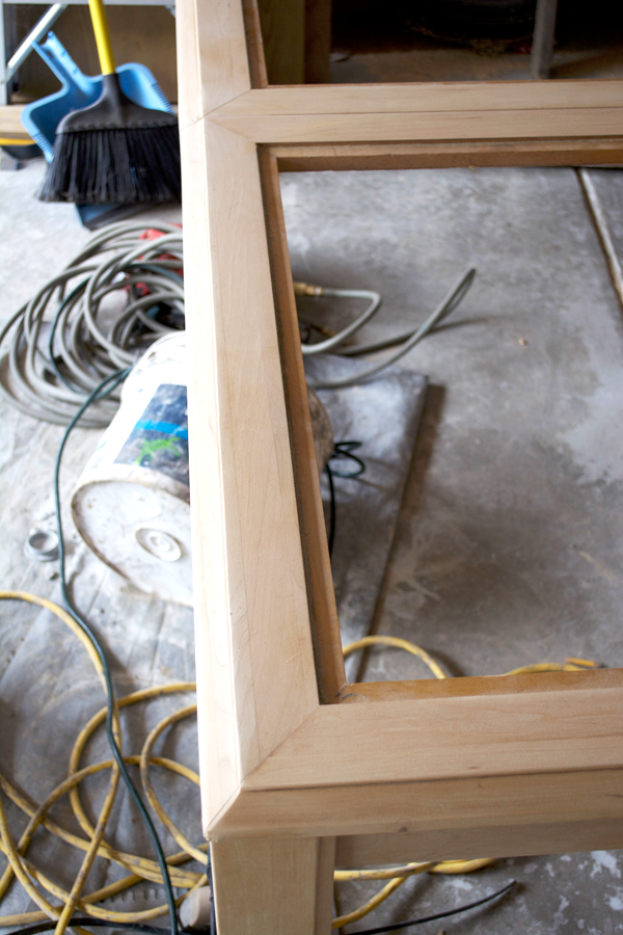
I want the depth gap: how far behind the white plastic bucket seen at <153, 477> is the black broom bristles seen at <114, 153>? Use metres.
0.71 metres
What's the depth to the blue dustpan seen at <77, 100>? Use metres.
1.98 metres
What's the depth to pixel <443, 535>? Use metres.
1.43 metres
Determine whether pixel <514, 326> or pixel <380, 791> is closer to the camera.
Pixel <380, 791>
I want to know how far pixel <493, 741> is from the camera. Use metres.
0.71 metres
